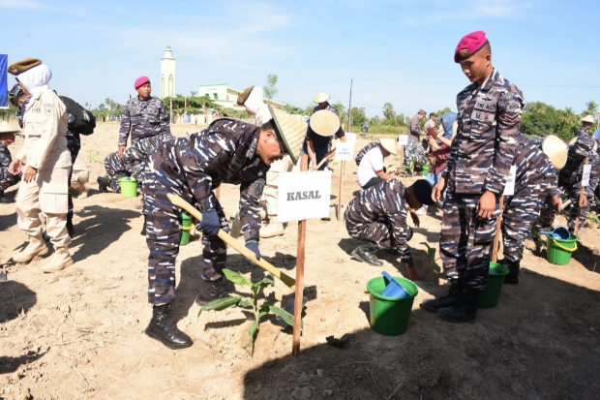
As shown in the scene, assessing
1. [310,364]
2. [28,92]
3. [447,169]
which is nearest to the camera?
[310,364]

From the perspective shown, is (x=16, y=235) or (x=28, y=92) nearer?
(x=28, y=92)

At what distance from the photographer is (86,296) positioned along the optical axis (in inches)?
158

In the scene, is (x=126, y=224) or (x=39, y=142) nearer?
(x=39, y=142)

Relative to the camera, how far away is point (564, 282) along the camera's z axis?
5043mm

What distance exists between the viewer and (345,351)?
3113 millimetres

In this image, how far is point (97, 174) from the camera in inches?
429

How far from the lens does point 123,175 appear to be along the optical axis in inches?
353

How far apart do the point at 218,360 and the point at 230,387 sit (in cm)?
35

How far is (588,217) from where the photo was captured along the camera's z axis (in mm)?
7801

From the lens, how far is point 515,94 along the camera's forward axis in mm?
3137

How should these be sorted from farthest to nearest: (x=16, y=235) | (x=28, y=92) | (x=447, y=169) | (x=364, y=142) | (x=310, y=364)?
1. (x=364, y=142)
2. (x=16, y=235)
3. (x=28, y=92)
4. (x=447, y=169)
5. (x=310, y=364)

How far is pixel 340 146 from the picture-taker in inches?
283

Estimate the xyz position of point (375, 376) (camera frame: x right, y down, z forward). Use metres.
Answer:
(0.50, 1.17, 2.82)

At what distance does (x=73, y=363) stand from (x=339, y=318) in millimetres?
2035

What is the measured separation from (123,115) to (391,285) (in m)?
5.44

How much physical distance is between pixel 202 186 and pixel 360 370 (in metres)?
1.65

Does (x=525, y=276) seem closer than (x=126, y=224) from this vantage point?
Yes

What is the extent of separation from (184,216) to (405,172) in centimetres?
927

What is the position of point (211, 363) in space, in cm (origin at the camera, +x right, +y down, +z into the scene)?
(-63, 117, 304)

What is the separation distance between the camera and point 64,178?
4488mm

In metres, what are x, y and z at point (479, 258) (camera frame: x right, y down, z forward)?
(1.49, 0.48, 3.53)

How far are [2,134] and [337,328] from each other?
7.39 m
